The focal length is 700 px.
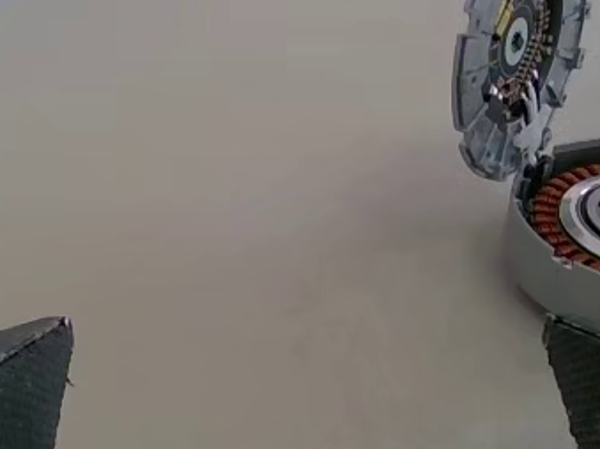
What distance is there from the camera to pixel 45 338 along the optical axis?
8.7cm

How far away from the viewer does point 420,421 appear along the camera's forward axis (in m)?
0.195

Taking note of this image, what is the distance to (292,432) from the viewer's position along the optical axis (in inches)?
7.58

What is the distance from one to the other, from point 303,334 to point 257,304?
0.070ft

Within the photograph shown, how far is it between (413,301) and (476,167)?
52 millimetres

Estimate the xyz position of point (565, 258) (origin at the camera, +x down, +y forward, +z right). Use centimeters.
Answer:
(1.1, 21.4, 7.8)

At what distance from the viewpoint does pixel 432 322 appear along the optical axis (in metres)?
0.227

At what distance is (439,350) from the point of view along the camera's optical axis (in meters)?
0.217

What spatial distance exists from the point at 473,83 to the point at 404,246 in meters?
0.072

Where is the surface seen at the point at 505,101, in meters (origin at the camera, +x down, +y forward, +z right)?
(-0.036, 0.213, 0.059)

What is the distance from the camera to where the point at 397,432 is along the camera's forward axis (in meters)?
0.192

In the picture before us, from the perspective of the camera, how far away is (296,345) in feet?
0.721

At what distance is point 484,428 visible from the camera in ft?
0.635

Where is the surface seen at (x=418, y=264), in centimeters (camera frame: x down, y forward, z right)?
(1.4, 24.8, 4.1)

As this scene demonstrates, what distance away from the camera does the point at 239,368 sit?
0.212m
